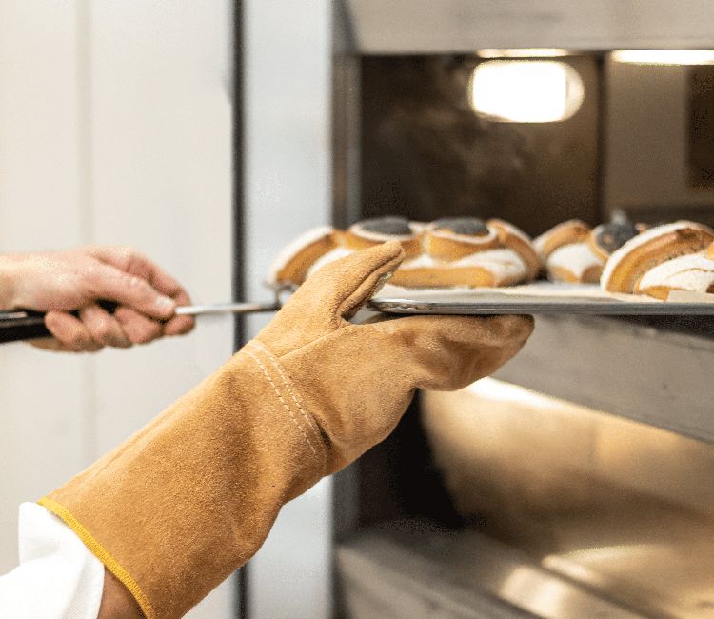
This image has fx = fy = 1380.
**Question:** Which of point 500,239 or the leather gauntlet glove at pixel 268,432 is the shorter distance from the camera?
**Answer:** leather gauntlet glove at pixel 268,432

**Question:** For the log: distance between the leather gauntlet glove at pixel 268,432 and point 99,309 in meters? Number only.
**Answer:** 0.39

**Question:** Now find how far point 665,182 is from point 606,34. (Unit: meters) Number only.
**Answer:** 0.17

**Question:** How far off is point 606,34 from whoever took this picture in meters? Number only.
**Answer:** 1.35

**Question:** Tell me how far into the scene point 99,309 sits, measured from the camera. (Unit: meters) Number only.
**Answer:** 1.29

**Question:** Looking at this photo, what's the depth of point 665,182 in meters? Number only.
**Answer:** 1.42

